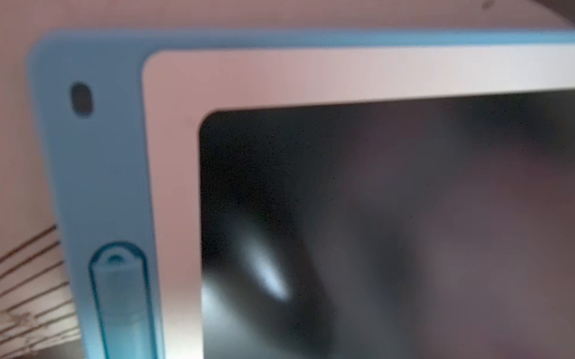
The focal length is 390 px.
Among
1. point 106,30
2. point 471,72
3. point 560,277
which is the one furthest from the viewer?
point 560,277

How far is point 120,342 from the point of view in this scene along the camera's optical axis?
0.223 ft

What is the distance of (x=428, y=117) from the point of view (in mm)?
75

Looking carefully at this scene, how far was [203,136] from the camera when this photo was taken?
6.0 cm

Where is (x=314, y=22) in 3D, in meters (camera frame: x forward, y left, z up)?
(0.069, -0.004, 0.024)

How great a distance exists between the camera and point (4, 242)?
2.31 inches

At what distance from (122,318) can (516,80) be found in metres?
0.083

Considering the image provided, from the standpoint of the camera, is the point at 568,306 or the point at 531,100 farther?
the point at 568,306

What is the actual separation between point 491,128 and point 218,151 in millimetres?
54

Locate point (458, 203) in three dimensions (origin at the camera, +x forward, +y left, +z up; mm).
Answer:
(86, -35, -5)

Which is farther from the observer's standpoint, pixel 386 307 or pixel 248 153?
pixel 386 307

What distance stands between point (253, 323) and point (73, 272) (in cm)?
3.5

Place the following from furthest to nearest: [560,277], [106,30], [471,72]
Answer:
1. [560,277]
2. [471,72]
3. [106,30]

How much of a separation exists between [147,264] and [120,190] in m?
0.013

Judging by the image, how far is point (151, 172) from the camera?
0.059 metres

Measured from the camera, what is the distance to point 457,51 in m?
0.072

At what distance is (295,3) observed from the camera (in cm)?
6.6

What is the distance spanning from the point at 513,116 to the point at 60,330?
9.5 cm

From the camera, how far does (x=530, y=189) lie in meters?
0.094

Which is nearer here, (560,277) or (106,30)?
(106,30)

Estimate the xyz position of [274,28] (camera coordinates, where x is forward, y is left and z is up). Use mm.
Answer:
(66, 3, 23)

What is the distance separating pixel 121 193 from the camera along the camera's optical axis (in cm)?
5.9
